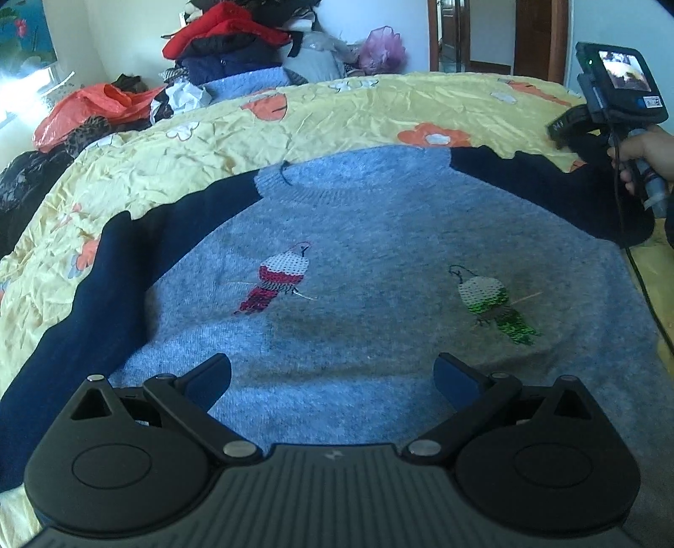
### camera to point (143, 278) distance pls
9.1 inches

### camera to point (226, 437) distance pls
2.5 inches

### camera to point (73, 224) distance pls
13.5 inches

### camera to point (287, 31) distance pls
55.8 inches

